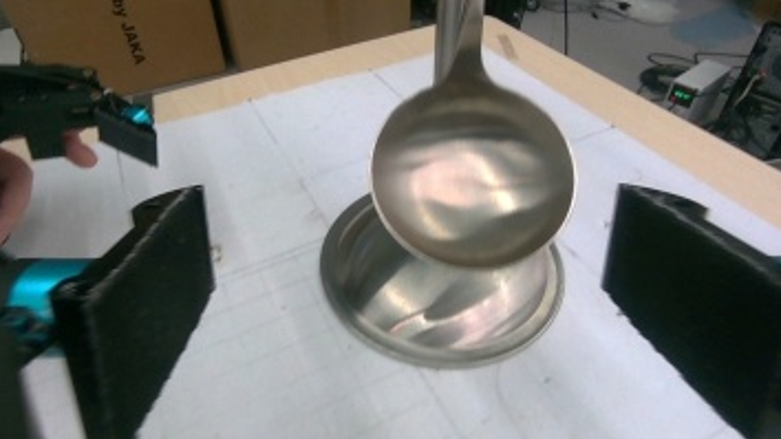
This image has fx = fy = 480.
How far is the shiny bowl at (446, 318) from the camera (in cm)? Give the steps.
Real size: about 13.3 cm
Edge pixels: (321, 261), (547, 321)
Size in pixels = sqrt((547 - 321)^2 + (321 - 261)^2) = 234 px
Depth = focal length * real size / size in pixels = 480 * 13.3 / 234 = 27.3 cm
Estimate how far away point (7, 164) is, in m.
0.267
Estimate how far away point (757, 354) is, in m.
0.065
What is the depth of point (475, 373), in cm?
24.0
